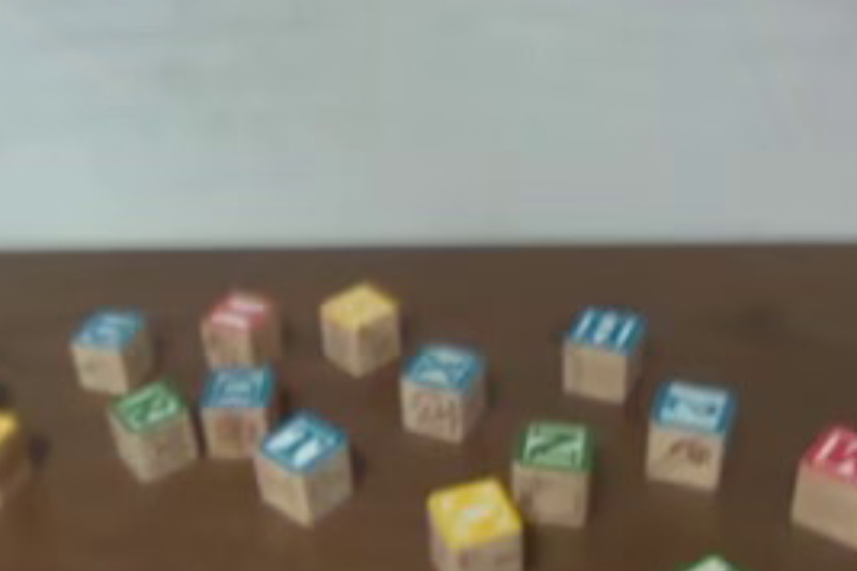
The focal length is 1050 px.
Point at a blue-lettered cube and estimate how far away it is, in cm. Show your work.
Pixel: (303, 457)
Edges: (270, 504), (343, 431)
Size in pixels = √((343 - 270)² + (504 - 431)²) = 103 px
Actual size ≈ 4.6 cm
Depth = focal length × actual size / size in pixels = 1050 × 4.6 / 103 = 46.9 cm
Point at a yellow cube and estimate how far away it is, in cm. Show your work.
Pixel: (476, 524)
Edges: (433, 542), (522, 531)
Size in pixels = √((522 - 433)² + (542 - 531)²) = 90 px
Actual size ≈ 3.4 cm
Depth = focal length × actual size / size in pixels = 1050 × 3.4 / 90 = 39.7 cm
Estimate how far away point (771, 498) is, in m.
0.433
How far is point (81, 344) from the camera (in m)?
0.536
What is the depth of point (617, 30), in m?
0.548
